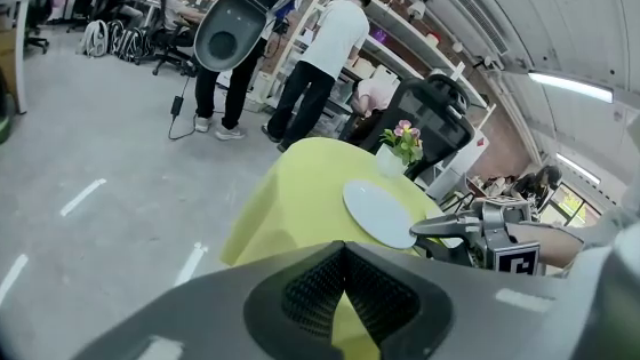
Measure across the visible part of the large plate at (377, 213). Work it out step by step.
Actual size ≈ 14.5 cm
Edges: (348, 183), (411, 246)
Size in the image = √((411 − 348)² + (246 − 183)²) = 89 px
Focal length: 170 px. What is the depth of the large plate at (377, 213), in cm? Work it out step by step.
Distance = focal length × actual size ÷ size in the image = 170 × 14.5 ÷ 89 = 27.7 cm
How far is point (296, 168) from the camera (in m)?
0.27
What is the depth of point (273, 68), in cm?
225.0
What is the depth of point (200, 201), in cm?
73.4
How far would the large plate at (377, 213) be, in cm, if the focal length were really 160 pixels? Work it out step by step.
Distance = focal length × actual size ÷ size in the image = 160 × 14.5 ÷ 89 = 26.1 cm
